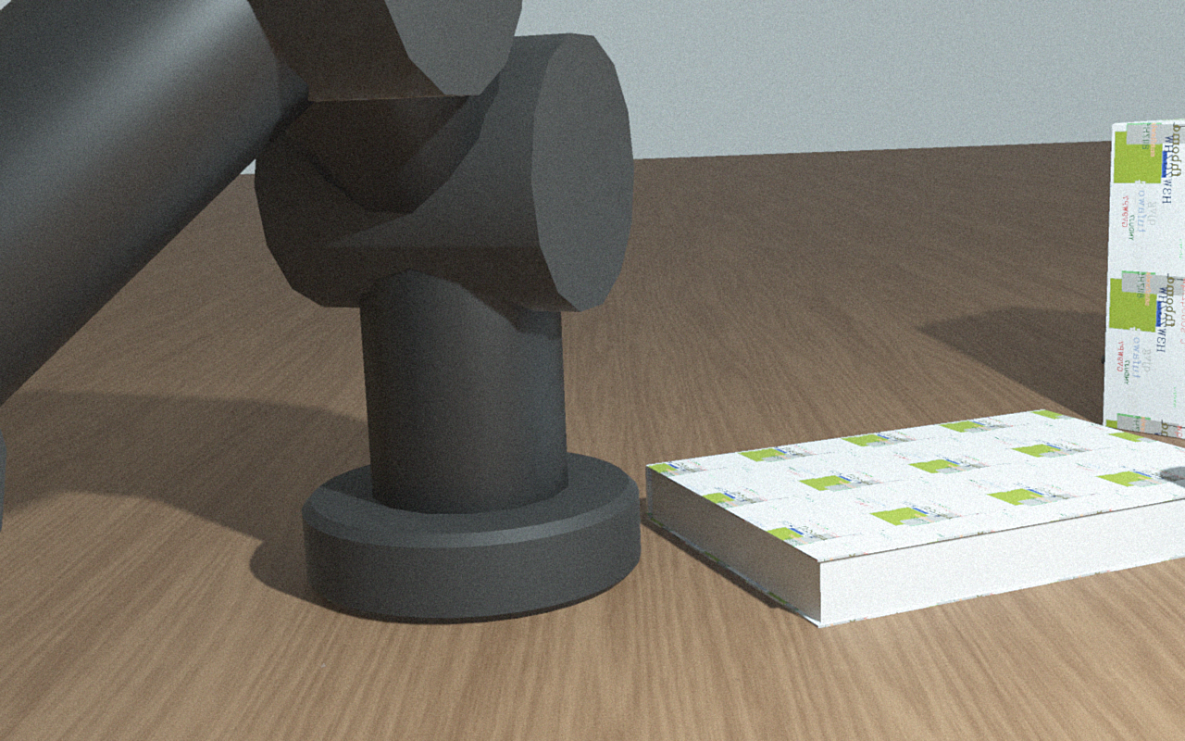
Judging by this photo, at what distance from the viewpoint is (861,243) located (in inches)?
71.57

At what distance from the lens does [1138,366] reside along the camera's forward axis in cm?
75.7

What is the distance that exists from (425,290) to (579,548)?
11.3cm

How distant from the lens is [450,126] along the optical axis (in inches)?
18.84

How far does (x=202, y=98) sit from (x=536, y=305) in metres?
0.166

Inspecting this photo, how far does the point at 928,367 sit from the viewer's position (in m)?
0.971

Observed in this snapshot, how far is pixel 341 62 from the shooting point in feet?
1.340

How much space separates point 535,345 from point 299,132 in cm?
12.3

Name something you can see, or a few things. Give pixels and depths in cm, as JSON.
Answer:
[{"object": "book", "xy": [927, 512], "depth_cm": 54.5}]

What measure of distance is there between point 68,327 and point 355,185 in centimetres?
12.3

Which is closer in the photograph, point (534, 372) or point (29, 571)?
point (534, 372)

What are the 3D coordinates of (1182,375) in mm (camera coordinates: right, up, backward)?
(315, -3, -739)

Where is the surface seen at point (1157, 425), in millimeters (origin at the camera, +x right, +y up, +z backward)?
(307, -30, -754)

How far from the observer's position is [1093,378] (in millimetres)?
912

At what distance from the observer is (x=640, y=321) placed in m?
1.226

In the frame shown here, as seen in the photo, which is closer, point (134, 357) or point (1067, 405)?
point (1067, 405)

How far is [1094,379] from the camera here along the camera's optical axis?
0.909 m

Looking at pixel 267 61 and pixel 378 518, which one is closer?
pixel 267 61
